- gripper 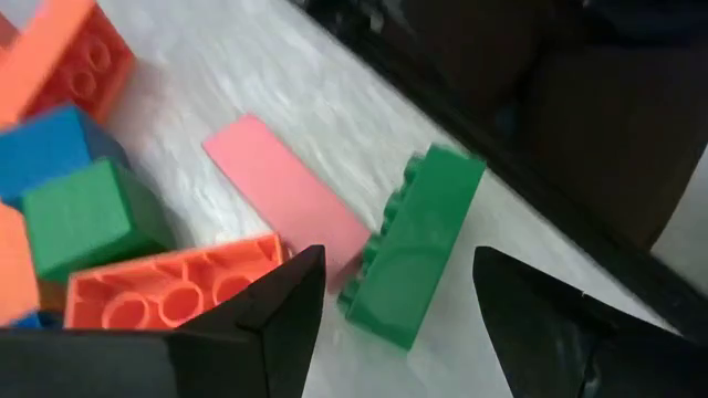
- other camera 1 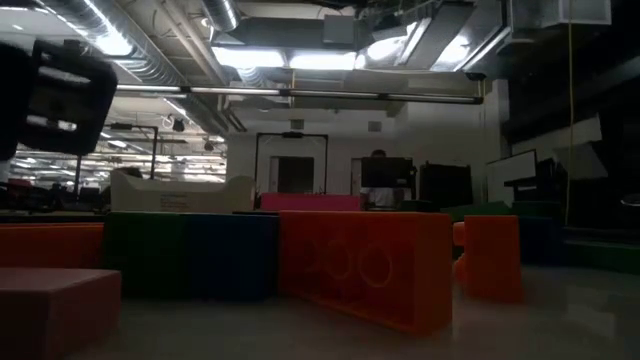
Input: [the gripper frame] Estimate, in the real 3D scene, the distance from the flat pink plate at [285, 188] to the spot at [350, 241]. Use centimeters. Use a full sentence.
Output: The spot at [350, 241] lies at a distance from the flat pink plate at [285, 188] of about 3.2 centimetres.
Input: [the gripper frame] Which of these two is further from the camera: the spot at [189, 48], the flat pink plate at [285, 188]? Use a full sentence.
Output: From the camera's viewpoint, the farther of the spot at [189, 48] and the flat pink plate at [285, 188] is the spot at [189, 48].
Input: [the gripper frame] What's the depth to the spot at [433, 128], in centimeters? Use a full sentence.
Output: The distance between the camera and the spot at [433, 128] comes out to 16.3 centimetres.
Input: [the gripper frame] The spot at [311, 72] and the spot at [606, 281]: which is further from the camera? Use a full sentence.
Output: Of the two, the spot at [311, 72] and the spot at [606, 281], the farther is the spot at [311, 72].
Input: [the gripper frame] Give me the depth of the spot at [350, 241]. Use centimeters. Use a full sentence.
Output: The spot at [350, 241] has a depth from the camera of 12.4 centimetres.
